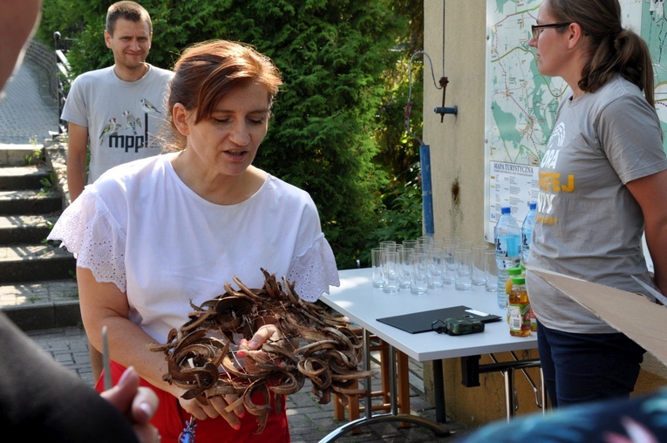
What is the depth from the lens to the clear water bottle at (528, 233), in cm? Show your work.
Edges: (533, 202), (522, 262)
True span parallel to the image plane ~ 29.4 cm
Span in pixels = sqrt((533 - 522)**2 + (262 - 202)**2) = 61 px
Focal length ~ 810 px
Depth = focal length * true span / span in pixels = 810 * 29.4 / 61 = 390.4 cm
